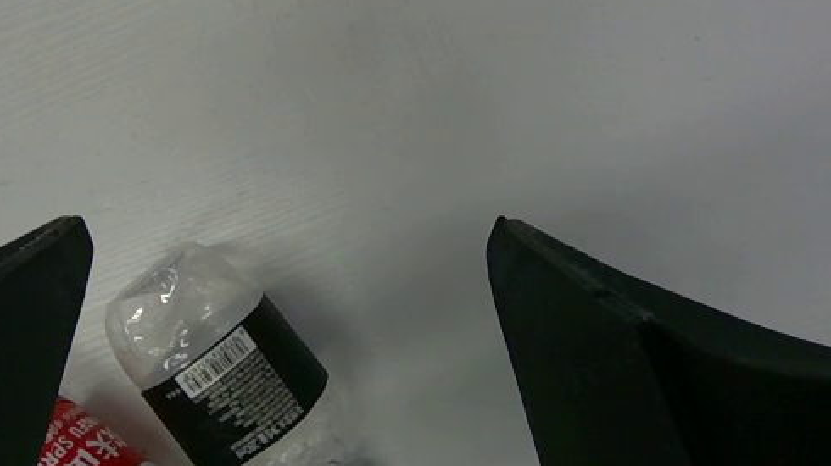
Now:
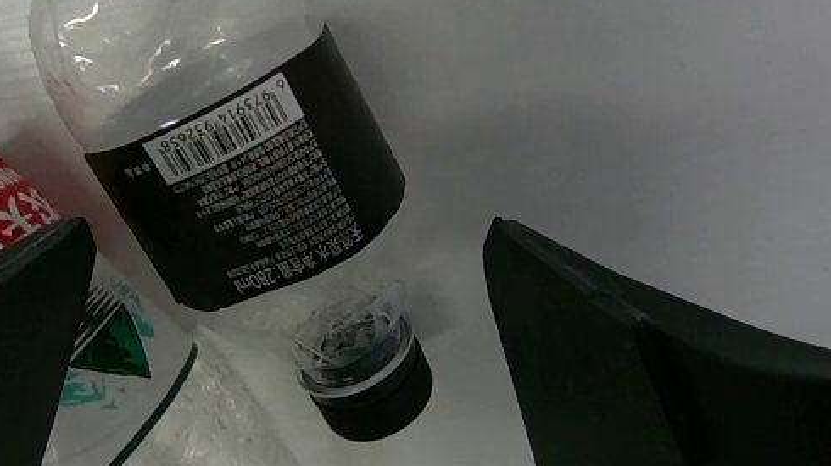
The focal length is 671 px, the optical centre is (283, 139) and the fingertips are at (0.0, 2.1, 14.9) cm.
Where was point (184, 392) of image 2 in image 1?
out of view
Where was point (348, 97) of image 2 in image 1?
[282, 330]
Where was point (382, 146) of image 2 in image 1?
[308, 354]
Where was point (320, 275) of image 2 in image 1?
[284, 438]
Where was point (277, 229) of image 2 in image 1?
[253, 414]
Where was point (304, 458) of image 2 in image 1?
out of view
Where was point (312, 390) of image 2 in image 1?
out of view
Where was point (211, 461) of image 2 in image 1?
out of view
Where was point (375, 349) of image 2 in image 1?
out of view
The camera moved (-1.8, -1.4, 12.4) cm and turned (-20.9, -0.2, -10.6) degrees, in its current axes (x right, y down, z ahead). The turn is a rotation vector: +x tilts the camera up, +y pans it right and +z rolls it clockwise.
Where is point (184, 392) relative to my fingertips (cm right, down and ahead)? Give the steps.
In image 1: out of view, so can't triangulate
Depth by eye: about 16.2 cm
Right of the camera = (x - centre x) * depth / focal length = (184 - 283) * 16.2 / 671 = -2.4 cm
Down from the camera = (y - centre y) * depth / focal length = (392 - 139) * 16.2 / 671 = 6.1 cm
Offset = (right, down, depth) - fingertips = (-2.4, 6.1, 16.2) - (0.0, 2.1, 14.9) = (-2.4, 4.0, 1.3) cm
Between the fingers? no
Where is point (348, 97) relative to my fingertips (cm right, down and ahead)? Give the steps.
In image 1: (282, 330)
Lens distortion: small
Without the rotation = (282, 330) rotated by (20.9, 0.2, 10.6) degrees = (273, 78)
Disparity in x = 273 - 348 = -75 px
Pixels from centre = 273 - 283 = -10 px
Depth = (focal length * move right - pixels from centre * move ahead) / disparity = (671 * (-1.8) - (-10) * 12.4) / (-75) = (-1207.8 - (-124)) / (-75) = -1083.8 / (-75) = 14.5 cm
Right of the camera = (x - centre x) * depth / focal length = (348 - 283) * 14.5 / 671 = 1.4 cm
Down from the camera = (y - centre y) * depth / focal length = (97 - 139) * 14.5 / 671 = -0.9 cm
Offset = (right, down, depth) - fingertips = (1.4, -0.9, 14.5) - (0.0, 2.1, 14.9) = (1.4, -3.0, -0.4) cm
Between the fingers? no
